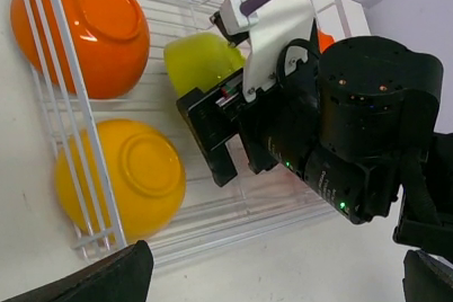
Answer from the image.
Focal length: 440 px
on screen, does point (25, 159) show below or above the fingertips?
above

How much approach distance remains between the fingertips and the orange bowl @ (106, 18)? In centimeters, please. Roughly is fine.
27 cm

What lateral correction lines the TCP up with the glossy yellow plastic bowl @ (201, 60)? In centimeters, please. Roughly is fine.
8 cm to the left

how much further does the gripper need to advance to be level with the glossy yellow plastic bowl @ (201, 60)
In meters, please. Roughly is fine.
0.28 m

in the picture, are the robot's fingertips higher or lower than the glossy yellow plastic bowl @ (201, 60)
lower

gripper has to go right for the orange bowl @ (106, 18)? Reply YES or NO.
NO

